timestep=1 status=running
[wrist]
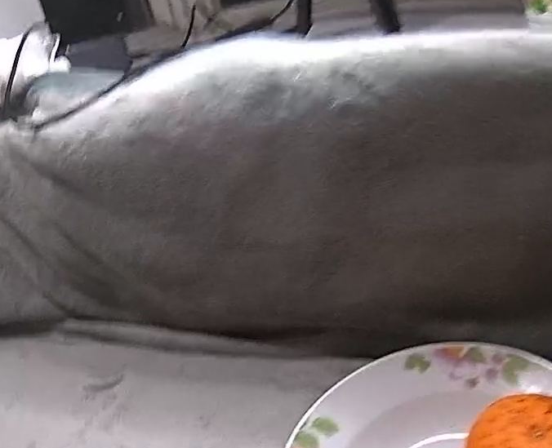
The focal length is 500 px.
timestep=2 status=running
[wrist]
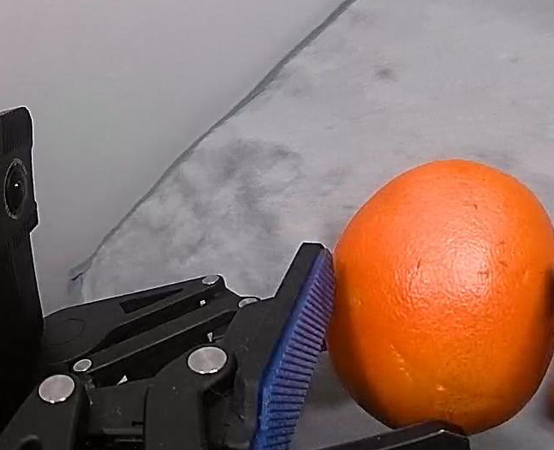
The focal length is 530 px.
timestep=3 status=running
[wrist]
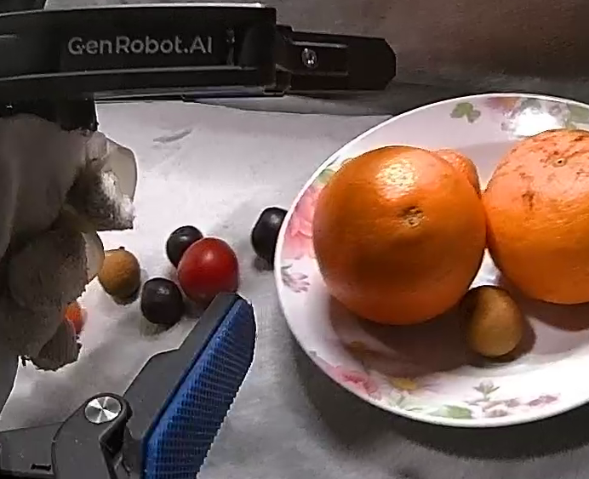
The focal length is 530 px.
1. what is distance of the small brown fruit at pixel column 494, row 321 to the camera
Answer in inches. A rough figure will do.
7in
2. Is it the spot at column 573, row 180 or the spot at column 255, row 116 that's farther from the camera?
the spot at column 255, row 116
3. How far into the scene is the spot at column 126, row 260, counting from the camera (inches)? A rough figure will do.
11in
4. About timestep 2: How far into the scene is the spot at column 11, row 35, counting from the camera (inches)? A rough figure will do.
12in
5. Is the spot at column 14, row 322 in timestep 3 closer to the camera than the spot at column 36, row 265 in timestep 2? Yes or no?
yes
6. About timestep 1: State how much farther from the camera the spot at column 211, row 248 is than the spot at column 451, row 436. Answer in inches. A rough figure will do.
3in
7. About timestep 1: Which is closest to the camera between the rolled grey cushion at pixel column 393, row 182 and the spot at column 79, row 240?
the rolled grey cushion at pixel column 393, row 182
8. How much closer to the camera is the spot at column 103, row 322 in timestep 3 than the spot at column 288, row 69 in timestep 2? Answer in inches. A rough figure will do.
4in
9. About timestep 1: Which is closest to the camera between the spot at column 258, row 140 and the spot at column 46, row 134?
the spot at column 258, row 140
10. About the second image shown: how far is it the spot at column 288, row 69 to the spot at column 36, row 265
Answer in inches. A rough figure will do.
10in
